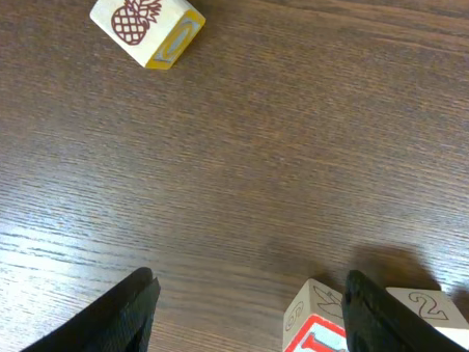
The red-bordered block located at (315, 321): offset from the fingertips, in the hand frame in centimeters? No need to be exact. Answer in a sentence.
You'd move 3 cm to the right, 6 cm down and 4 cm forward.
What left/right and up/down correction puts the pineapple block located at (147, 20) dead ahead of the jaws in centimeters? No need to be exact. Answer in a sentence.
I'd say 4 cm to the left and 7 cm up.
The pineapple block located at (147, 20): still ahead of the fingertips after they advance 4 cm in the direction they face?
Yes.
